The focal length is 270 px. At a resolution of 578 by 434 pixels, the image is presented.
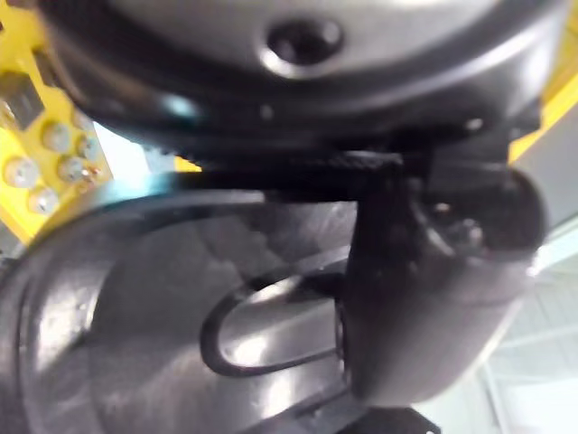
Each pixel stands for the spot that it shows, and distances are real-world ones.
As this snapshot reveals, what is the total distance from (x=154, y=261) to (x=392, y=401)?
0.254 ft

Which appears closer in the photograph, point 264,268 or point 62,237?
point 62,237

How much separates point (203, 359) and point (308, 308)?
0.138ft

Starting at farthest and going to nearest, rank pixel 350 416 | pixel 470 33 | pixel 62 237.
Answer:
pixel 350 416
pixel 62 237
pixel 470 33

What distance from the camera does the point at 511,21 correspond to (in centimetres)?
4.0

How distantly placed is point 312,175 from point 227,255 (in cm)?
3.7

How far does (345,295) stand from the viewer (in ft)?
0.253

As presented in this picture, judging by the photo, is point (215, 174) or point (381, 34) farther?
point (215, 174)

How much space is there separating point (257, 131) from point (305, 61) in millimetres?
14

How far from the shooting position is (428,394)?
69 mm

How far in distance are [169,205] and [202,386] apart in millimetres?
73

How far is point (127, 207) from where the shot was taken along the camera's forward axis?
63mm

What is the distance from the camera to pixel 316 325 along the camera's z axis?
10.9 centimetres

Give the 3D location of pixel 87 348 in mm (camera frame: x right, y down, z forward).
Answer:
(-62, 33, 78)

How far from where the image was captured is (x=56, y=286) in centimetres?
6.5

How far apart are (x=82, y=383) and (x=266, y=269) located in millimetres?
63

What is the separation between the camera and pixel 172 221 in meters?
0.071

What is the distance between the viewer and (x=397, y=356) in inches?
2.48

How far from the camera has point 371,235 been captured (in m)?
0.060

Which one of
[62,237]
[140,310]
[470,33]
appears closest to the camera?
[470,33]

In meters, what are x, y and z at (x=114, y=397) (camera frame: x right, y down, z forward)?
(-0.061, 0.053, 0.087)

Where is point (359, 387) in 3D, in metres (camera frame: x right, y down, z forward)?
(0.017, 0.045, 0.078)
